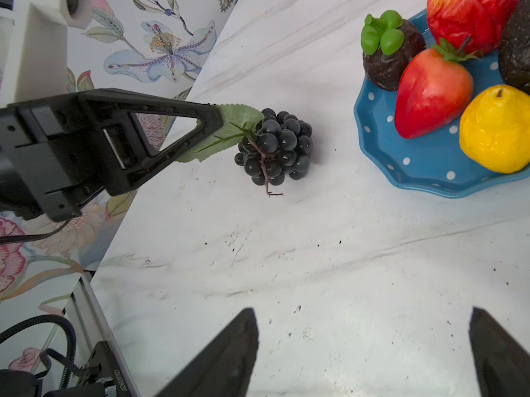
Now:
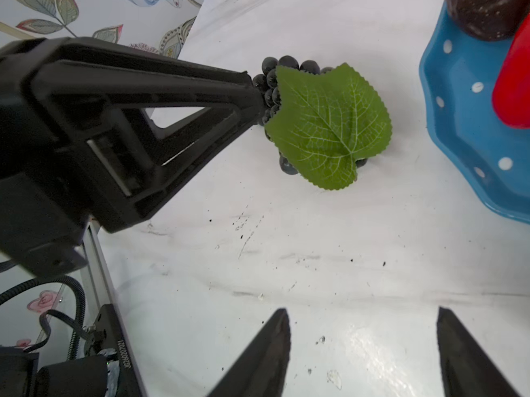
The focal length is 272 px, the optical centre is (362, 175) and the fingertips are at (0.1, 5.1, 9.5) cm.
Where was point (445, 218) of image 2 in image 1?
[376, 203]
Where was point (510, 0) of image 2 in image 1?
[393, 69]
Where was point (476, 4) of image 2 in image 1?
[377, 71]
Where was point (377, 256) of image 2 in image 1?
[335, 238]
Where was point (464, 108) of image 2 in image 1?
[383, 132]
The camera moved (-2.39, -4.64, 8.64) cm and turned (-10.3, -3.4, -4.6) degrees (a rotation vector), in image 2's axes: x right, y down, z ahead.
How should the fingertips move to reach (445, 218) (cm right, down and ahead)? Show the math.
Same point in image 1: (376, 203)
Lens distortion: small
Corrected for the turn = (376, 203) rotated by (10.3, 3.4, 4.6) degrees = (392, 156)
Disparity in y = 156 - 218 = -62 px
Pixels from centre = 156 - 175 = -19 px
Depth = (focal length × move down - pixels from centre × move ahead) / disparity = (272 × (-4.64) - (-19) × 8.64) / (-62) = (-1262.08 - (-164.16)) / (-62) = -1097.92 / (-62) = 17.7 cm
Right of the camera ≈ 5.4 cm
Down from the camera ≈ 2.6 cm
From the fingertips = (right, down, depth) - fingertips = (5.4, 2.6, 17.7) - (0.1, 5.1, 9.5) = (5.3, -2.5, 8.2) cm
Between the fingers? no
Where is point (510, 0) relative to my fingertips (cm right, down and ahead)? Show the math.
Same point in image 1: (393, 69)
Lens distortion: small
Corrected for the turn = (393, 69) rotated by (10.3, 3.4, 4.6) degrees = (425, 10)
Disparity in x = 425 - 510 = -85 px
Pixels from centre = 425 - 362 = 63 px
Depth = (focal length × move right - pixels from centre × move ahead) / disparity = (272 × (-2.39) - 63 × 8.64) / (-85) = (-650.08 - 544.32) / (-85) = -1194.4 / (-85) = 14.1 cm
Right of the camera ≈ 7.8 cm
Down from the camera ≈ -8.5 cm
From the fingertips = (right, down, depth) - fingertips = (7.8, -8.5, 14.1) - (0.1, 5.1, 9.5) = (7.7, -13.6, 4.6) cm
Between the fingers? no
